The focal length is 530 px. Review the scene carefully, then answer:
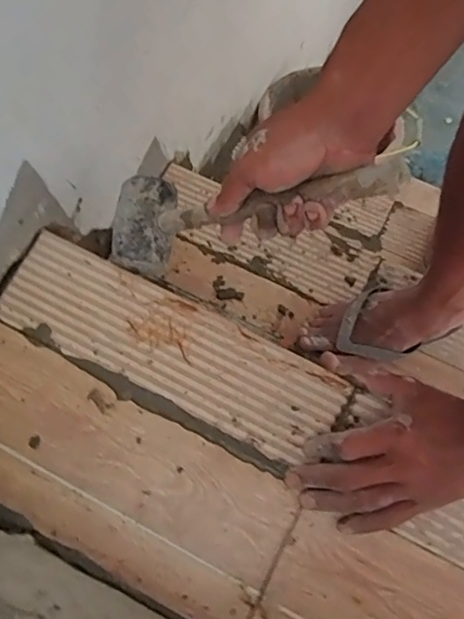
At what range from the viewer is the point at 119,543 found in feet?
1.455

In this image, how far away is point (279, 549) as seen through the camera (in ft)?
1.467

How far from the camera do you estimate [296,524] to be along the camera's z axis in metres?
0.454

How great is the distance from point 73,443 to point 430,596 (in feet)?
1.106

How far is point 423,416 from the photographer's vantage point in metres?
0.431

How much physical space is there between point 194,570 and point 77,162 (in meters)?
0.421

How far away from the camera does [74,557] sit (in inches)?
17.32

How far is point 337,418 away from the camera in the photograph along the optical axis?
18.80 inches

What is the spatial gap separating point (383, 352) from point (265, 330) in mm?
160

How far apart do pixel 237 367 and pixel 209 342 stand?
3.6 centimetres

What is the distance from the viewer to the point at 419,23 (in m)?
0.336

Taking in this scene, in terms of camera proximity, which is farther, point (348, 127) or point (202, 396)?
point (202, 396)

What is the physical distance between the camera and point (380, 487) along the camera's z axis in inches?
16.61

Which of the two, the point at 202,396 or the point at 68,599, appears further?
the point at 202,396

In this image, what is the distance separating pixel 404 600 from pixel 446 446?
141mm

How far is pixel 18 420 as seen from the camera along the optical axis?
469 millimetres

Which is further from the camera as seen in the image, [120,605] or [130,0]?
[130,0]

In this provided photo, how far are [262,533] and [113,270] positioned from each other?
284mm

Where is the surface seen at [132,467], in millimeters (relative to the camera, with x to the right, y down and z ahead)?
(-90, 143, 461)

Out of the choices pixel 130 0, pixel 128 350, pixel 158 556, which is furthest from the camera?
pixel 130 0

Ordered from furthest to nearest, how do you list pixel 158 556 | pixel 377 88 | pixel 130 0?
pixel 130 0
pixel 158 556
pixel 377 88

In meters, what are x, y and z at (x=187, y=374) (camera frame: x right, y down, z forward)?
(-0.042, 0.061, 0.488)

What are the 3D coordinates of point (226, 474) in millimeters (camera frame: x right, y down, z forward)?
(-5, 147, 461)
